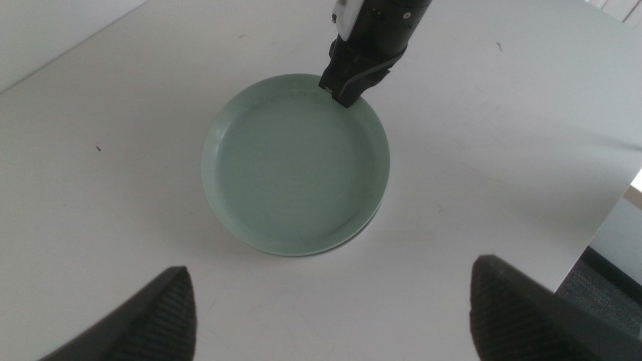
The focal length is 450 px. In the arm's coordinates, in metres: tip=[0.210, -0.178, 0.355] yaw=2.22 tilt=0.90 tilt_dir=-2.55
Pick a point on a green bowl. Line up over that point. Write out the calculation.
Green bowl: at (295, 164)
Where the gripper would land: below the picture
Gap right in the picture ≈ -0.013 m
Gap up in the picture ≈ 0.208 m
Picture right, in the arm's axes = (cos(yaw), sin(yaw)) = (cos(2.22), sin(2.22)) = (-0.605, 0.797)
Picture up, in the arm's axes = (-sin(yaw), cos(yaw)) = (-0.797, -0.605)
Move = gap right × picture right + gap up × picture up = -0.013 × (-0.605, 0.797) + 0.208 × (-0.797, -0.605) = (-0.158, -0.136) m
Goal = tip + move = (0.210, -0.178) + (-0.158, -0.136) = (0.052, -0.314) m
Distance to move = √((-0.158)² + (-0.136)²) = 0.208 m
Lined up before the move (within 0.02 m)? 0.208 ≥ 0.02, so no
